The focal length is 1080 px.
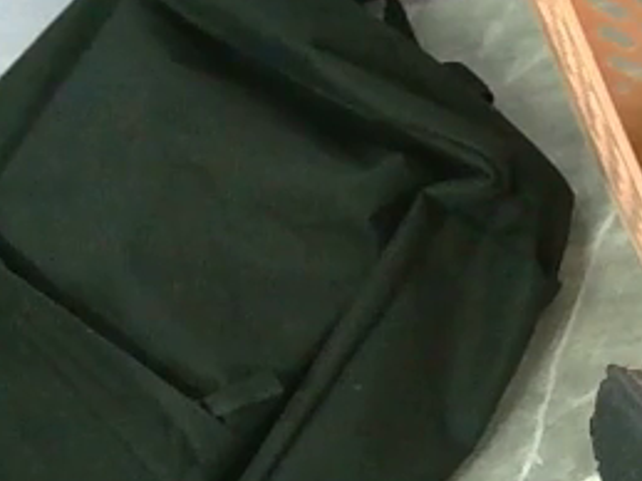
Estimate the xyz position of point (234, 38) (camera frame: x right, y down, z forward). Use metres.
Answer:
(-0.041, -0.096, 0.512)

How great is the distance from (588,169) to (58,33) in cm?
29.5

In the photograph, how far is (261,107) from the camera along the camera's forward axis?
0.488m

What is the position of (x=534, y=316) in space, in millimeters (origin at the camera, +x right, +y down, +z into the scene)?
(88, 31, 444)

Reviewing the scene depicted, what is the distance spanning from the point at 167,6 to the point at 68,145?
0.087m

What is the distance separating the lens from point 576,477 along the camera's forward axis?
0.433m

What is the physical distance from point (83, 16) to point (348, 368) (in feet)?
0.870

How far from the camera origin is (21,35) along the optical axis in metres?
0.703

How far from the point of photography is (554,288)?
447 millimetres

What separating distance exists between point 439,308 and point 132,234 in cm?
14.6

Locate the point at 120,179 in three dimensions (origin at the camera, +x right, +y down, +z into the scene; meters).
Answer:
(-0.095, -0.029, 0.511)

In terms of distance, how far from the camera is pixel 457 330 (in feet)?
1.472

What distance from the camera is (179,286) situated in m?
0.475

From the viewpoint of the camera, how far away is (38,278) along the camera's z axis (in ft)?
1.750

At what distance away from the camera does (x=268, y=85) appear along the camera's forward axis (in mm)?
493

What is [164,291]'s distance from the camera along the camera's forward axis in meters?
0.477
